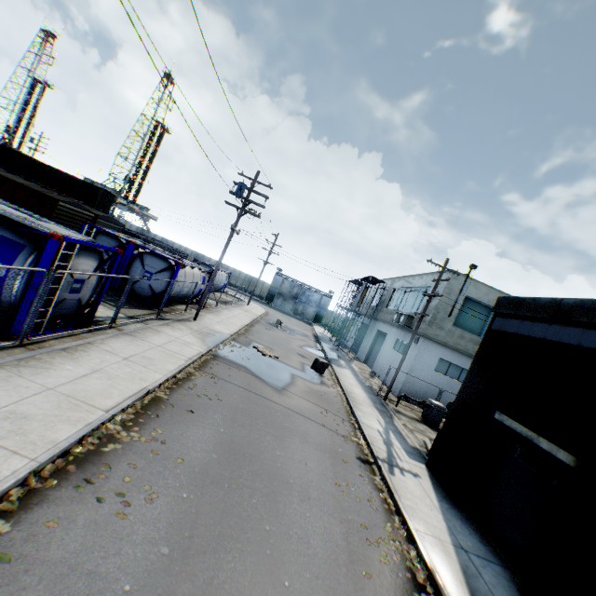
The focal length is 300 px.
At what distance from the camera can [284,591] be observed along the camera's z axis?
4684 millimetres

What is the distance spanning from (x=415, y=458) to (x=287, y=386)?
20.3 ft

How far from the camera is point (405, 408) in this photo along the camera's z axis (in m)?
19.7

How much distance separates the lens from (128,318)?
13.6 meters

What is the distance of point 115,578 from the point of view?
3900 millimetres

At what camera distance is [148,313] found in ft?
51.4

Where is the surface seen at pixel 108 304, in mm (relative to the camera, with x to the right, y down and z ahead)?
(-9097, 291, 14305)

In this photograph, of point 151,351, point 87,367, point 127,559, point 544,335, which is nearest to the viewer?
point 127,559

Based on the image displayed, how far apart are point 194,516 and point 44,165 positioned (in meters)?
42.6

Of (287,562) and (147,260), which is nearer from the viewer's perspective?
(287,562)

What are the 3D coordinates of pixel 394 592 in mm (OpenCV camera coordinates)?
(1792, 5478, 5539)

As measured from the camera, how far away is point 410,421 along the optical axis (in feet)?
55.8

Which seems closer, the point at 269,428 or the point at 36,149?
the point at 269,428

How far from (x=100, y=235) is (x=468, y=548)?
68.8 feet

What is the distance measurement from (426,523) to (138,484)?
7.13m

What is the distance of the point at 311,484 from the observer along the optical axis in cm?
766

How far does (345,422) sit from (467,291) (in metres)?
14.1

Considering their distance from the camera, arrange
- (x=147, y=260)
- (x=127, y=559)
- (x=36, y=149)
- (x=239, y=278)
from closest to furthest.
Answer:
(x=127, y=559) → (x=147, y=260) → (x=36, y=149) → (x=239, y=278)

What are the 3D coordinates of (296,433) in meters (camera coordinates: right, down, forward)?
(-0.05, 4.58, 10.06)

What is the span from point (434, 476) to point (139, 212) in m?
71.5

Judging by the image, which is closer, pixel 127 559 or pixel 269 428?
pixel 127 559

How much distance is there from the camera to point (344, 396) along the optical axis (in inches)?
661

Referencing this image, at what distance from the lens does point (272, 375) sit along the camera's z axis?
49.3ft
